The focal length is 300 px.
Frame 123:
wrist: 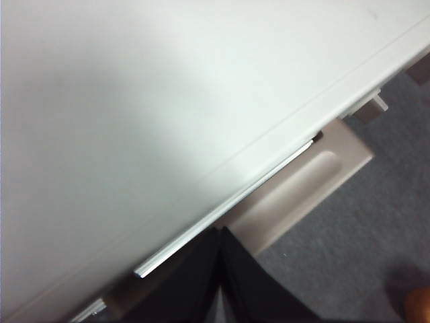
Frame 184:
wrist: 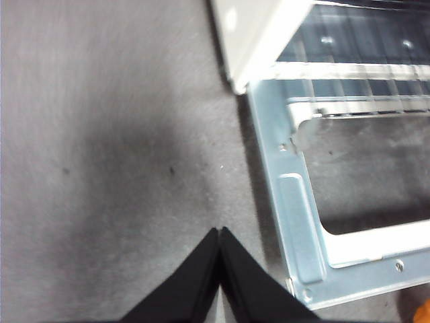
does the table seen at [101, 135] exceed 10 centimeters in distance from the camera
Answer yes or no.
Yes
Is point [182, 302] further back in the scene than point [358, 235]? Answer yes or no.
No
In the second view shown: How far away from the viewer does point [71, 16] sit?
26.1 centimeters
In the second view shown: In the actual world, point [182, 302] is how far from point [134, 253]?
14.9 centimeters
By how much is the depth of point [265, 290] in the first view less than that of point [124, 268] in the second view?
13.0 centimeters
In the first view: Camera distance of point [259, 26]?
11.7 centimeters
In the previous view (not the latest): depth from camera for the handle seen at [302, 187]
13.6 centimeters
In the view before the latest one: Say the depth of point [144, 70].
10.9 centimeters
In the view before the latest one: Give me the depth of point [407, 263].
32.9 centimeters
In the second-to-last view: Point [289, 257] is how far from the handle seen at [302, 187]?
20.5 centimeters
